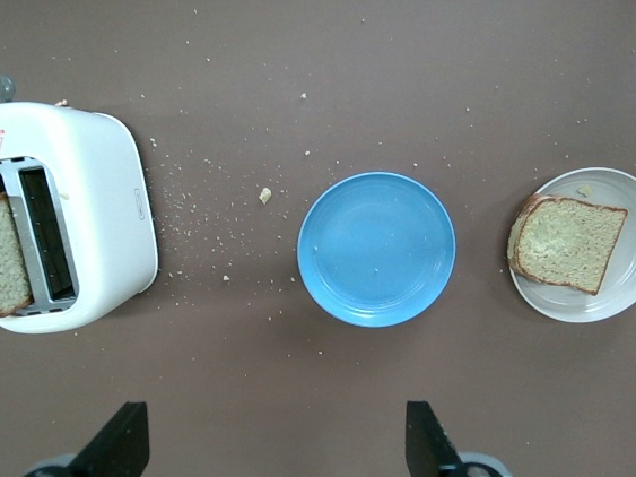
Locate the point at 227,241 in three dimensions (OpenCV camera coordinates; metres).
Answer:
(-0.118, 0.004, 0.570)

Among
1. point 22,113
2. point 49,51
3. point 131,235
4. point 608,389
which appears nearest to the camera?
point 22,113

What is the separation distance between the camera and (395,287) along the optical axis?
573mm

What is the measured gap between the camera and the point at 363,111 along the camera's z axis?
0.544m

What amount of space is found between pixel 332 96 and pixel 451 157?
16.7cm

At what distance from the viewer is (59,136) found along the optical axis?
393 mm

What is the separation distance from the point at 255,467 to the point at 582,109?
0.648m

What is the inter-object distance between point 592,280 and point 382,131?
325mm

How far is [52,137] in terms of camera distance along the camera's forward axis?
0.390 metres

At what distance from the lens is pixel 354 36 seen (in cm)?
53.0

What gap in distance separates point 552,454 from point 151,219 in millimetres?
645

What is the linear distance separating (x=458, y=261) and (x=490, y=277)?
0.162 ft

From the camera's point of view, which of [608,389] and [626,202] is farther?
[608,389]

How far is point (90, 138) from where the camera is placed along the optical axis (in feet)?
1.414

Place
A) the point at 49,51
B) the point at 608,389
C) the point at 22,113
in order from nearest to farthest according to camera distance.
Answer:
the point at 22,113
the point at 49,51
the point at 608,389

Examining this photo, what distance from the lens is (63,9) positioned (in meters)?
0.521

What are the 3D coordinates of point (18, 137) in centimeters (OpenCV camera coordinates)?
(-27.1, -9.2, 38.7)

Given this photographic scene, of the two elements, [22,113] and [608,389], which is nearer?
[22,113]

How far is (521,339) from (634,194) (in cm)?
22.8

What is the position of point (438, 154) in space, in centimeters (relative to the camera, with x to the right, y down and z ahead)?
(15.1, -10.5, 55.4)

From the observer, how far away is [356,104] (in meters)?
0.543

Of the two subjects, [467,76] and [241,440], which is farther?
[241,440]

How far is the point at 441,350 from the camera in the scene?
59.6 centimetres
